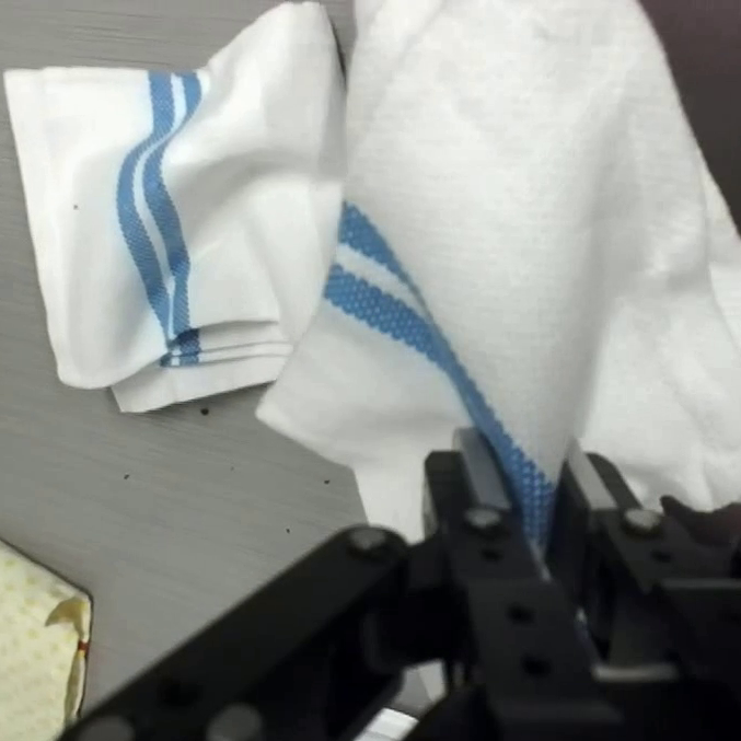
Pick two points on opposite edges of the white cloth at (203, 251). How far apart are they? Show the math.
Real size: about 14.4 cm
Opposite edges: (171, 73), (229, 389)
Size in pixels = sqrt((229 - 171)^2 + (389 - 73)^2) = 321 px
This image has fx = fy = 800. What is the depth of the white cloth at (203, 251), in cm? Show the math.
Depth = focal length * real size / size in pixels = 800 * 14.4 / 321 = 35.9 cm
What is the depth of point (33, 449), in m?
0.47
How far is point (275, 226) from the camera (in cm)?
35.2
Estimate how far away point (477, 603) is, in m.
0.10
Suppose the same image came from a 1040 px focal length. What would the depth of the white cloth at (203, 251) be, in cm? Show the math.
Depth = focal length * real size / size in pixels = 1040 * 14.4 / 321 = 46.7 cm
